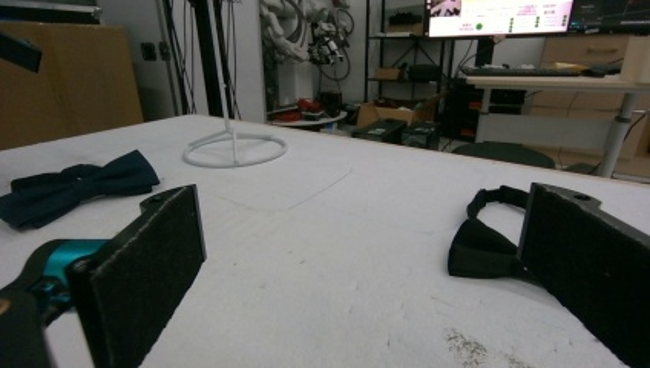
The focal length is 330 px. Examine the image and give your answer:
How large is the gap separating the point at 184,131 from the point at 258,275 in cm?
43.6

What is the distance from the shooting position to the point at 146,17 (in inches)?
69.47

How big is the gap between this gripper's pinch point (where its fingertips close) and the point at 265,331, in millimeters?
97

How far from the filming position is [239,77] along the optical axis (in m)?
2.274

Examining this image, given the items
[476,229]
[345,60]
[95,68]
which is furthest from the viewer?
[345,60]

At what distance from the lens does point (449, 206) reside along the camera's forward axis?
0.293m

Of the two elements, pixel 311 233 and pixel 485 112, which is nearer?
pixel 311 233

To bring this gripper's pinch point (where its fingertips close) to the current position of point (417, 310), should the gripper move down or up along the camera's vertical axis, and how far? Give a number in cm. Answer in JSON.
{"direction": "down", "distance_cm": 6.2}

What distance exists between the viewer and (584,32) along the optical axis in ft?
4.654

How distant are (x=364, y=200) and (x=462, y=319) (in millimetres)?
150

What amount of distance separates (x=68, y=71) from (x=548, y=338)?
6.139ft

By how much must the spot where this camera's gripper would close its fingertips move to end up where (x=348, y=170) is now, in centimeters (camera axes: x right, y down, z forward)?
(1.8, -2.1, 26.6)

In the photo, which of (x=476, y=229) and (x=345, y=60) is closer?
(x=476, y=229)

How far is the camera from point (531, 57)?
8.170 feet

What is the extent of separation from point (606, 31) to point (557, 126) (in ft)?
1.384

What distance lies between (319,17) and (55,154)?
2.745 metres

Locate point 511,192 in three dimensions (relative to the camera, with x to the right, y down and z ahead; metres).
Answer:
(0.160, 0.008, 0.285)

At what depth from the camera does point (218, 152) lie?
0.454 metres

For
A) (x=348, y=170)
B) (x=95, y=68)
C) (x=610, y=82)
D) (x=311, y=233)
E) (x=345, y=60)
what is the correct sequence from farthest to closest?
(x=345, y=60) > (x=95, y=68) > (x=610, y=82) > (x=348, y=170) > (x=311, y=233)

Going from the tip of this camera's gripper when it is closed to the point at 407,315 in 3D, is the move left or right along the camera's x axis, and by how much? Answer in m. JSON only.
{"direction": "right", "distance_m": 0.035}

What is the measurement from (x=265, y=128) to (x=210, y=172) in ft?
0.717

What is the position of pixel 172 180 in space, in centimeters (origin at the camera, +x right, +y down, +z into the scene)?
(-16.6, -0.4, 36.2)

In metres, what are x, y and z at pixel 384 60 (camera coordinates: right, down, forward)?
(0.555, -1.158, 3.136)

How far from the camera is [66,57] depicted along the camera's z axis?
1.436 m

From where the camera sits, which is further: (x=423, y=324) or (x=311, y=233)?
(x=311, y=233)

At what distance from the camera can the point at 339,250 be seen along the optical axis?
23.4 centimetres

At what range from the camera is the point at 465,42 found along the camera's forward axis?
2782 mm
